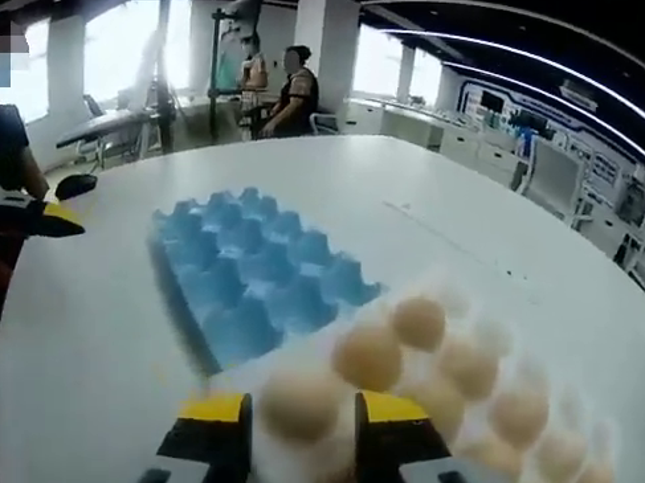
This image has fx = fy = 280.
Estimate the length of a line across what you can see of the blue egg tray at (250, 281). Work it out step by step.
True size ≈ 15.8 cm
Edge pixels: (169, 301), (320, 233)
Size in pixels = √((320 − 169)² + (301 − 233)²) = 166 px
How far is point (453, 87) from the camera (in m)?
5.32
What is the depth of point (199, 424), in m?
0.08
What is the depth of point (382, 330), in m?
0.17
